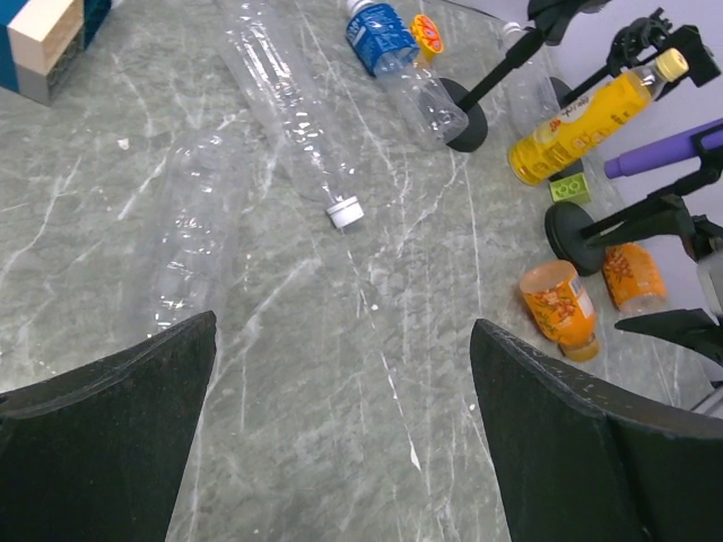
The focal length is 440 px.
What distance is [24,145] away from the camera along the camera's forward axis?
1.048ft

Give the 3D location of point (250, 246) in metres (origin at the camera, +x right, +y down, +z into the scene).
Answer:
(-0.095, -0.023, 0.382)

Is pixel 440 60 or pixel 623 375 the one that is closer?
pixel 623 375

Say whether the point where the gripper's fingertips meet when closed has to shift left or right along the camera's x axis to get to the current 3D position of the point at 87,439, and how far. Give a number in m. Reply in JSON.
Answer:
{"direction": "left", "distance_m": 0.044}

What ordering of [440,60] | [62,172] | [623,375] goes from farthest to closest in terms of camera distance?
[440,60]
[623,375]
[62,172]

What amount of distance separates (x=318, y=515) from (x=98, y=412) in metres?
0.294

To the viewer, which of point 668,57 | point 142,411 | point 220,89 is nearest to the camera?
point 142,411

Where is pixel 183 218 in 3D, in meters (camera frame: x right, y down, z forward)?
(-0.143, -0.045, 0.357)

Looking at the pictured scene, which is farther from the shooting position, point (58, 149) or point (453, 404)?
point (453, 404)

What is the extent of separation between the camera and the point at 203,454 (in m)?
0.308

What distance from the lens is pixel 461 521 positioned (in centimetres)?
39.1

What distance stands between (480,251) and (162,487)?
1.547 feet

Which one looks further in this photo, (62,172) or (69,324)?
(62,172)

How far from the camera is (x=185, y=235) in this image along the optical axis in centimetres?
35.1

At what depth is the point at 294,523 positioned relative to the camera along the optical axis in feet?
1.055

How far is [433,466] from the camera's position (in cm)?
39.6

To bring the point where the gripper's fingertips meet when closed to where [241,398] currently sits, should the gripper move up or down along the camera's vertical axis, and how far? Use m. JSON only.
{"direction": "down", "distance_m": 0.076}

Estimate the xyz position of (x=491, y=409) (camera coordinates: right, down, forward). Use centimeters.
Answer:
(3.7, 3.8, 12.2)

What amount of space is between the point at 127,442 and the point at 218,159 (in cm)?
33.8

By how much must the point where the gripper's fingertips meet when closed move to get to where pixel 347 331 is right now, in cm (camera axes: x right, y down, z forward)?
(-0.6, 3.4, 25.2)

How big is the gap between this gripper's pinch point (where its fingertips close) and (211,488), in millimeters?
223

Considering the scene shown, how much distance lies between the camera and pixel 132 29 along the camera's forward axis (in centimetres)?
39.9

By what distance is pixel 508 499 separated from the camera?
10.9 centimetres

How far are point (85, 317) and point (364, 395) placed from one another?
0.224 metres

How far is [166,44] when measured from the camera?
411mm

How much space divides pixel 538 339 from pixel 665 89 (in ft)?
1.222

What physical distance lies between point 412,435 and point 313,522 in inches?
4.51
